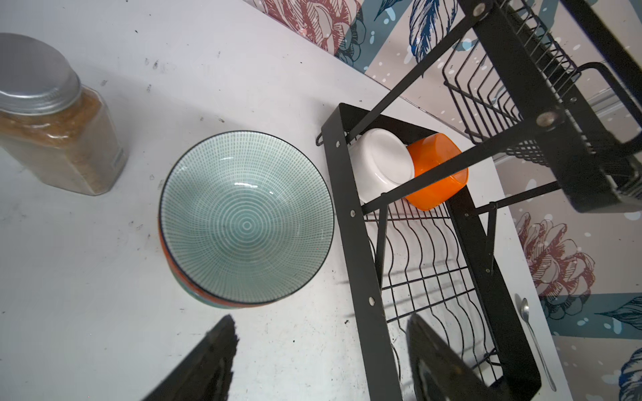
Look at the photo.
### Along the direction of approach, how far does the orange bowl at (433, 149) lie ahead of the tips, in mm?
281 mm.

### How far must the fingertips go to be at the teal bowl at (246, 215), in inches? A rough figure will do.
5 in.

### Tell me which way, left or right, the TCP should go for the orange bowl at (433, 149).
Right.

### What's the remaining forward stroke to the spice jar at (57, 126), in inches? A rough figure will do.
3 in.

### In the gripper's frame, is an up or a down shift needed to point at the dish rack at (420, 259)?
Down.

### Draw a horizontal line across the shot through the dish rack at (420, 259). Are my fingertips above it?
No.

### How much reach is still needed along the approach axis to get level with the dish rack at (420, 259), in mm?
239 mm.

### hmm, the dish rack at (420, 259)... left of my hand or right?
Right.

